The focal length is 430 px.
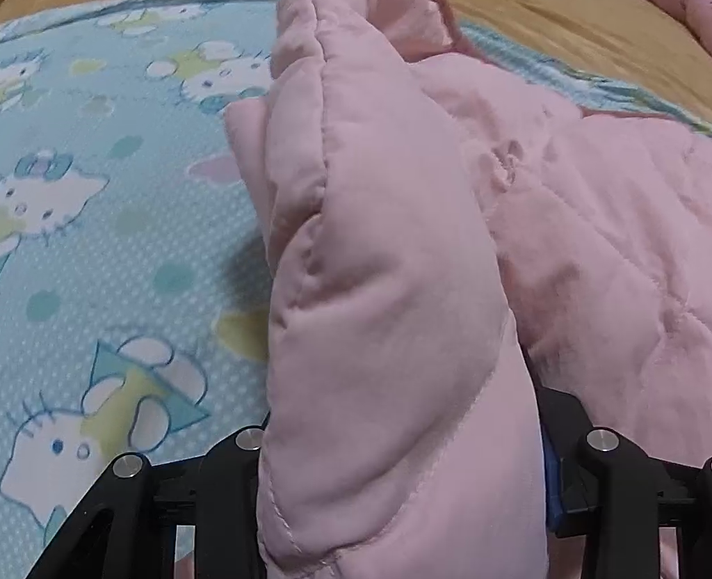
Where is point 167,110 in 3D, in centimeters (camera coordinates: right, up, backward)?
(-13.9, 12.2, -26.7)

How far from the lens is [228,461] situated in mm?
76

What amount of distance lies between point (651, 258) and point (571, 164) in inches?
1.64

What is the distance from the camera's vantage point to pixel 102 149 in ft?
0.789

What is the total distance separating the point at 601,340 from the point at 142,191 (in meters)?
0.242

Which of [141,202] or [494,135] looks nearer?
[494,135]

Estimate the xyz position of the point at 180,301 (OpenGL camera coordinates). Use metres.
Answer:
(-0.086, -0.007, -0.197)

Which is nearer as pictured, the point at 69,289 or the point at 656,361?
the point at 656,361

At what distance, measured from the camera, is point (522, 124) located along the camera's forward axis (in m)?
0.137

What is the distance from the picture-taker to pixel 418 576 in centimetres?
5.6

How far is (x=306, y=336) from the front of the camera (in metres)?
0.070

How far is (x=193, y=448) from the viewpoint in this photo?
0.164 m

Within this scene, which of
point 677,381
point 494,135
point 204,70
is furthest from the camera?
point 204,70

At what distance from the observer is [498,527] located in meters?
0.063

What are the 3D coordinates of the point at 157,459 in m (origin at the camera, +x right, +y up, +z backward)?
(-0.086, -0.072, -0.157)

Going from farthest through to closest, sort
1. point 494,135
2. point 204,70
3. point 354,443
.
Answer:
point 204,70 > point 494,135 > point 354,443

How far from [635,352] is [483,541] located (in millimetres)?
68

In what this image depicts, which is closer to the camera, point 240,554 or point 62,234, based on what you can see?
point 240,554

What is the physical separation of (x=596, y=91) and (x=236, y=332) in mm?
426

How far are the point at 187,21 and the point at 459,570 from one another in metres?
0.443

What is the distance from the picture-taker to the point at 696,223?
0.121 m

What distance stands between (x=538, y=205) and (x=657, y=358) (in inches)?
2.20

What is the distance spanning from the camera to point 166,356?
0.180 m
